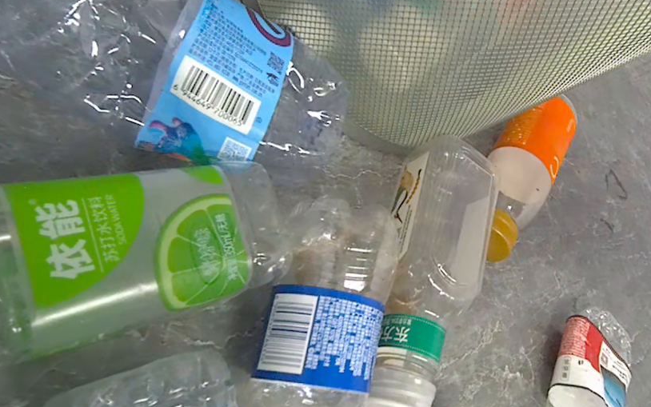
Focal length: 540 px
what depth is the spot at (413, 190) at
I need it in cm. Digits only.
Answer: 34.5
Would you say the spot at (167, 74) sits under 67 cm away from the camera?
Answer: Yep
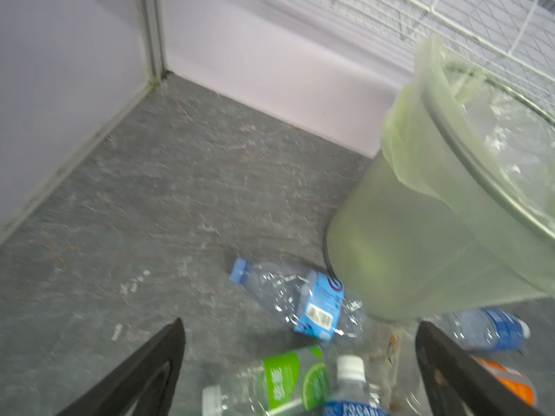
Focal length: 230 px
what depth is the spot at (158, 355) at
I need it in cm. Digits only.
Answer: 8.3
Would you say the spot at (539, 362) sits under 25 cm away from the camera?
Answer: Nope
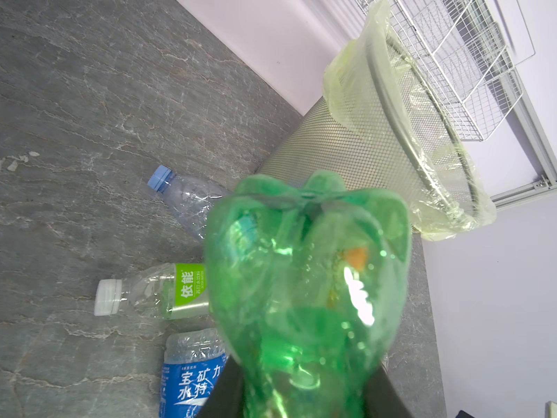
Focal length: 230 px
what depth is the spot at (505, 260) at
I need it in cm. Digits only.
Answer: 65.5
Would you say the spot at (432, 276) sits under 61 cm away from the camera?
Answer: Nope
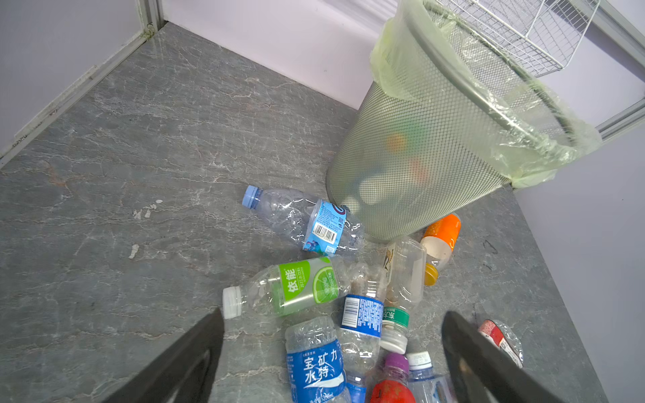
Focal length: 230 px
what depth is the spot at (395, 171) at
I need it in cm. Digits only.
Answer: 31.2
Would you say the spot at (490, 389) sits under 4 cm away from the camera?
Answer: Nope
